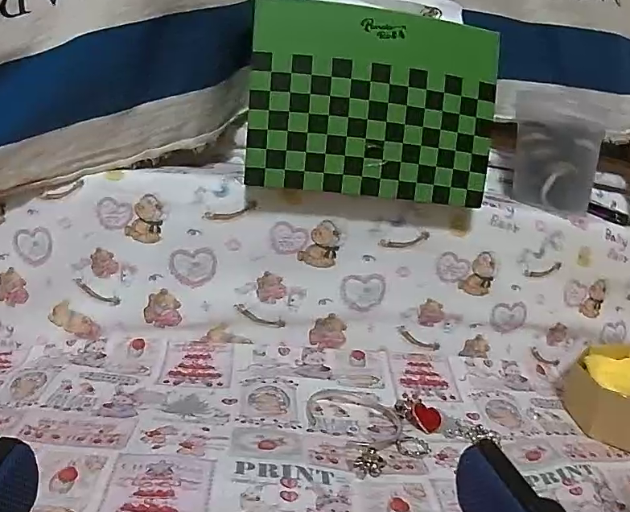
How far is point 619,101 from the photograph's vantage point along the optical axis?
45.0cm

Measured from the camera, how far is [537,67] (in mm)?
463

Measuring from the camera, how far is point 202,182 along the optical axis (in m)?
0.36

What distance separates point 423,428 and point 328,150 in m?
0.20

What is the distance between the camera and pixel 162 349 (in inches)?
14.78

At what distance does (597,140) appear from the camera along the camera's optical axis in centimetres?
39.7

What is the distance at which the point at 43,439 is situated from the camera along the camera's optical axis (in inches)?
9.67

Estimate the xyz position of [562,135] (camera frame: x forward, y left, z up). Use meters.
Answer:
(0.395, -0.224, 0.110)

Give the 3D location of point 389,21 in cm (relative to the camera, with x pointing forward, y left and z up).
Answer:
(30.9, -5.5, 16.0)

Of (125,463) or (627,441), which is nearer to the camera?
(125,463)

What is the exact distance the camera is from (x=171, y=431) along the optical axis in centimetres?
27.0

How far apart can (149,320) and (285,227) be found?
0.433 ft

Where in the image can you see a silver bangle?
[347, 406]

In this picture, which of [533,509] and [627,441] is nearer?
[533,509]

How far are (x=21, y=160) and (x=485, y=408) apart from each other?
39.4cm

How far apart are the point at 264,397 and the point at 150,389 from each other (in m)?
0.08

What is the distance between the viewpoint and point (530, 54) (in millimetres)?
459

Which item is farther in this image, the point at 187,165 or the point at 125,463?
the point at 187,165
